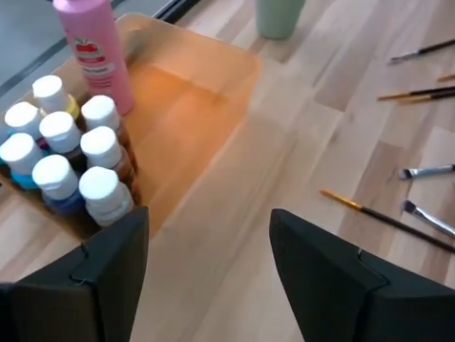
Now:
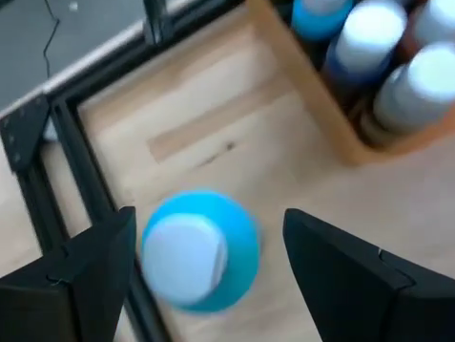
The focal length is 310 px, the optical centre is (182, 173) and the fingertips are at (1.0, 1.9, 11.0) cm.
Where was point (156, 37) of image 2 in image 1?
out of view
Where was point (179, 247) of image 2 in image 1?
out of view
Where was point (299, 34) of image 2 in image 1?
[24, 189]
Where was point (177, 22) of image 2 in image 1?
out of view
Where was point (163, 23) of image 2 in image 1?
out of view
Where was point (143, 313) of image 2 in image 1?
out of view
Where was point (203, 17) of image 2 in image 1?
out of view
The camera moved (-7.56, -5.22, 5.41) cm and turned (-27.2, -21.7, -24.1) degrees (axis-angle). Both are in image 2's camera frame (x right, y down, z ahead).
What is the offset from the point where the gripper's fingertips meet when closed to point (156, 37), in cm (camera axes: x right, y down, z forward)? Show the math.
Same point in image 1: out of view, so can't triangulate
Depth ≈ 27.0 cm
Right of the camera = (x - centre x) × depth / focal length = (156 - 182) × 27.0 / 310 = -2.3 cm
Down from the camera = (y - centre y) × depth / focal length = (37 - 173) × 27.0 / 310 = -11.8 cm
Offset = (right, down, depth) - fingertips = (-2.3, -11.8, 27.0) - (1.0, 1.9, 11.0) = (-3.3, -13.7, 16.0) cm
If I closed now, would that point be between the fingertips? no
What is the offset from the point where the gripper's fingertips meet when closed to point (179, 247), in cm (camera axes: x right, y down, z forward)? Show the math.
Same point in image 1: out of view, so can't triangulate
Depth ≈ 9.9 cm
Right of the camera = (x - centre x) × depth / focal length = (179 - 182) × 9.9 / 310 = -0.1 cm
Down from the camera = (y - centre y) × depth / focal length = (247 - 173) × 9.9 / 310 = 2.4 cm
Offset = (right, down, depth) - fingertips = (-0.1, 2.4, 9.9) - (1.0, 1.9, 11.0) = (-1.1, 0.5, -1.1) cm
If I closed now, would that point be between the fingertips? yes
